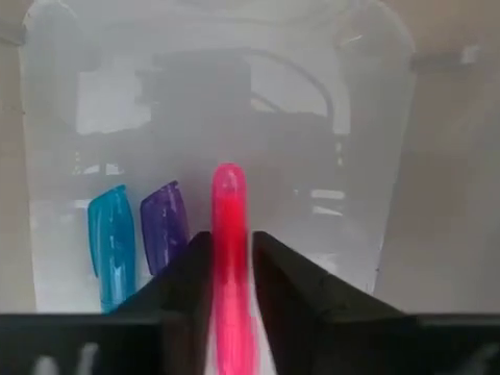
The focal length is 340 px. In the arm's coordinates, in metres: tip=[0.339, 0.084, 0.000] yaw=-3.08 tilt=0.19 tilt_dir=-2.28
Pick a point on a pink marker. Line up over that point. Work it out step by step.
Pink marker: pixel (234, 338)
Where the gripper would land: (235, 249)
Gap right in the picture ≈ -0.002 m
Gap up in the picture ≈ -0.027 m
Picture right, in the arm's axes = (cos(yaw), sin(yaw)) = (cos(-3.08), sin(-3.08)) = (-0.998, -0.062)
Picture up, in the arm's axes = (-sin(yaw), cos(yaw)) = (0.062, -0.998)
Move = gap right · picture right + gap up · picture up = -0.002 · (-0.998, -0.062) + (-0.027) · (0.062, -0.998) = (0.000, 0.027) m
Target = tip + move = (0.339, 0.084) + (0.000, 0.027) = (0.339, 0.111) m
Distance to move = √(0.000² + 0.027²) = 0.027 m
Lined up before the move (within 0.02 m)? 0.027 ≥ 0.02, so no
